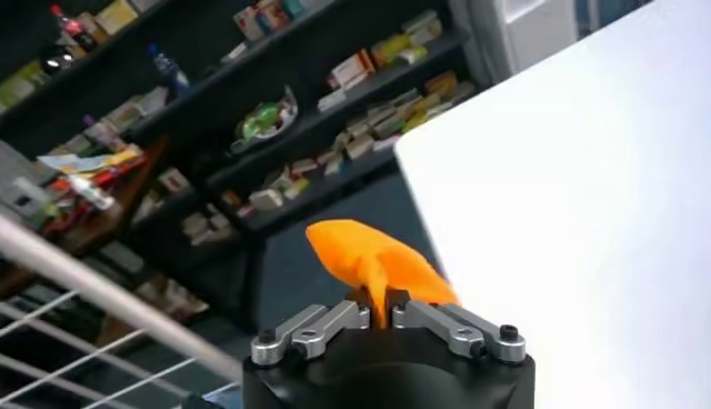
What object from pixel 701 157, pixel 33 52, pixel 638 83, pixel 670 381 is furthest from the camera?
pixel 33 52

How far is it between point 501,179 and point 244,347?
149.5 centimetres

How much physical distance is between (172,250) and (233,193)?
0.54 metres

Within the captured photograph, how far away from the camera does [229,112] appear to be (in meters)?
1.80

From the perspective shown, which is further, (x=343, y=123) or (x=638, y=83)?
(x=343, y=123)

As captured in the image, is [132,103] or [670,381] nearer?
[670,381]

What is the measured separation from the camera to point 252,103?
178.7 cm

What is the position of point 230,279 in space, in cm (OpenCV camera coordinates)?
(-65.0, 35.8, 189.7)

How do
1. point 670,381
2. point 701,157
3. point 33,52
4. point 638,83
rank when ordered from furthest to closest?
point 33,52, point 638,83, point 701,157, point 670,381

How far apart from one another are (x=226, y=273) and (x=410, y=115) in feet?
4.17

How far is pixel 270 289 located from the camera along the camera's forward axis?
1809 mm

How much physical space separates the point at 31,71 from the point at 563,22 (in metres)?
2.20

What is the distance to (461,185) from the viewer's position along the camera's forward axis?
1.579 feet

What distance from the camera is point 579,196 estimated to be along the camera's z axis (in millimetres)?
387

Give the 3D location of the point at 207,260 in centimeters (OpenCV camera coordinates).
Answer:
(-82.9, 28.0, 203.8)

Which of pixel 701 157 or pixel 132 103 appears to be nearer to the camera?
pixel 701 157

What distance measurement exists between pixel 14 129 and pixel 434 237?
7.083ft

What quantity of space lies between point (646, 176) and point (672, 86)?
5.56 inches

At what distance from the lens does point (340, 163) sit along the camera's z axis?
6.341 feet

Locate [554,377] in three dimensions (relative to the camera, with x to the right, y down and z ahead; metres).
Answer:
(0.161, 0.135, 0.293)

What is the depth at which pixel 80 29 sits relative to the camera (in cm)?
131.4

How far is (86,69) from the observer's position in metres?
1.59

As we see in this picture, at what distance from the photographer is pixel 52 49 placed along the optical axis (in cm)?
141.5
